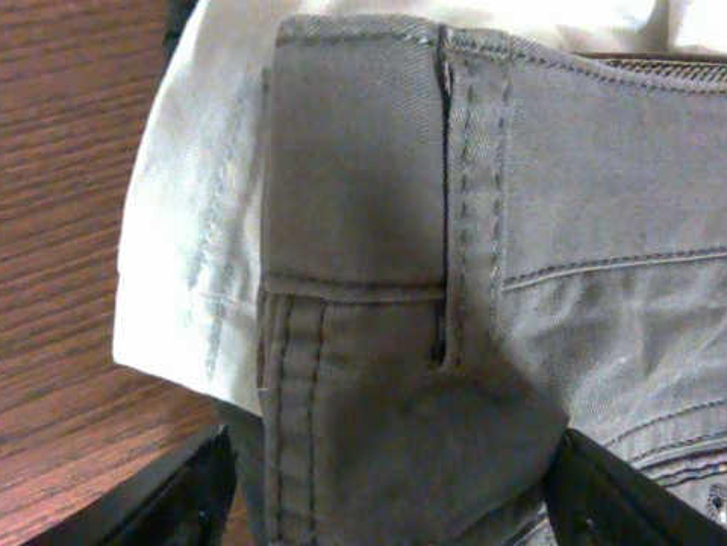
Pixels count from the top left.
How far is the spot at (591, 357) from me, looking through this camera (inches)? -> 4.0
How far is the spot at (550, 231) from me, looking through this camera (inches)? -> 3.8
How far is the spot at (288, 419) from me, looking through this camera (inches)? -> 3.1
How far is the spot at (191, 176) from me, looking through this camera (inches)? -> 3.7
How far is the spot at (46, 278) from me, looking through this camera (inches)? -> 4.2
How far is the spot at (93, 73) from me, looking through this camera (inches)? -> 4.3
